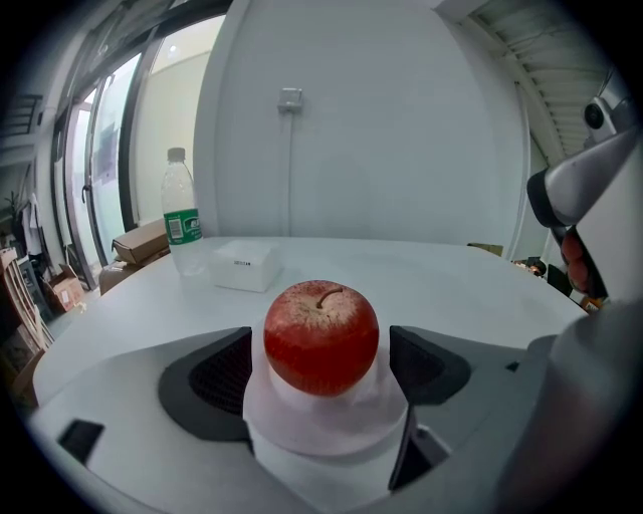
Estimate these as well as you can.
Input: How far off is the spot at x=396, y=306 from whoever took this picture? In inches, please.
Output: 7.4 inches
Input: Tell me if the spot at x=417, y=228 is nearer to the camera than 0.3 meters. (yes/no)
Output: no
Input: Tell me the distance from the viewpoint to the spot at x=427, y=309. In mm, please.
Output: 180 millimeters
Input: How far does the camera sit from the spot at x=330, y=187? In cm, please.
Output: 52.7 centimeters
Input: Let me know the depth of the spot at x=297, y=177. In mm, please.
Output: 508 millimeters
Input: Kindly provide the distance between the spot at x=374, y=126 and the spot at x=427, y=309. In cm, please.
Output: 62.8 centimeters
